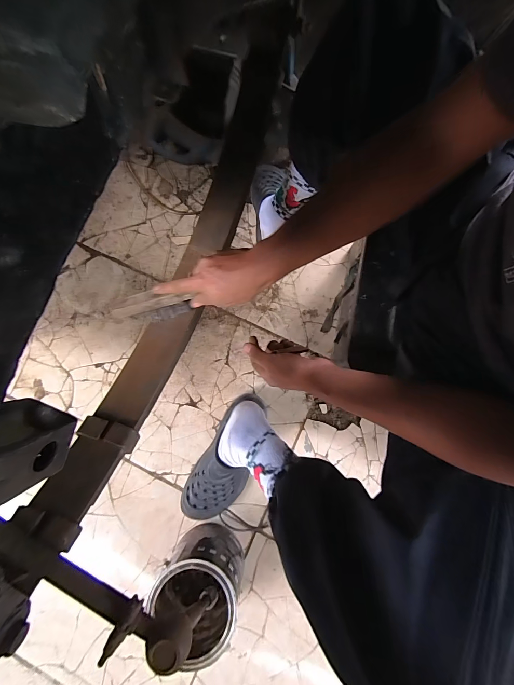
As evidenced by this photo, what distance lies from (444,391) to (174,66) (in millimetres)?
421

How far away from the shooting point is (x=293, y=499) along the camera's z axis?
47.8 cm

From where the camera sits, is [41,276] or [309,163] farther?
[309,163]

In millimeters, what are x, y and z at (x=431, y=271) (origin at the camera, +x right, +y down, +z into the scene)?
(240, -100, 406)

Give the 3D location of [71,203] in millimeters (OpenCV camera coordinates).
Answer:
(-126, -97, 211)

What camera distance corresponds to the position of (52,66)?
0.103 meters

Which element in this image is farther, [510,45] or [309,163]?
[309,163]

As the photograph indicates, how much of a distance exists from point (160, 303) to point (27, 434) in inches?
10.78

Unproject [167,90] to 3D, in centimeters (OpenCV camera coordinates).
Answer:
(-7.1, -20.1, 23.1)

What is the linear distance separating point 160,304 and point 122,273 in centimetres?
38.1

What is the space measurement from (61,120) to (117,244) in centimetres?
77.8

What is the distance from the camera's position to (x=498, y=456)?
305 millimetres

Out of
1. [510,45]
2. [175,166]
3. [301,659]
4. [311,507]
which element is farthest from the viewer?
[175,166]

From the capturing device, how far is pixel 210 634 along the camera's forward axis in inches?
24.71

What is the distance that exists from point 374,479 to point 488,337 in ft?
1.571

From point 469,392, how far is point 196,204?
77.2 cm

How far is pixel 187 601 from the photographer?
0.684m

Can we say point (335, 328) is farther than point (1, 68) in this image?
Yes

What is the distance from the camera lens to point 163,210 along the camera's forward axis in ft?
2.711

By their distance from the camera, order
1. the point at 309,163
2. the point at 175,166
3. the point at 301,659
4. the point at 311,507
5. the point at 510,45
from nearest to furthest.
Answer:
the point at 510,45 → the point at 311,507 → the point at 309,163 → the point at 301,659 → the point at 175,166

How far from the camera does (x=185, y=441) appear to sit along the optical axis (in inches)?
29.99

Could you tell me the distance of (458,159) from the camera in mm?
270

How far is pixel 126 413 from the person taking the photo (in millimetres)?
460
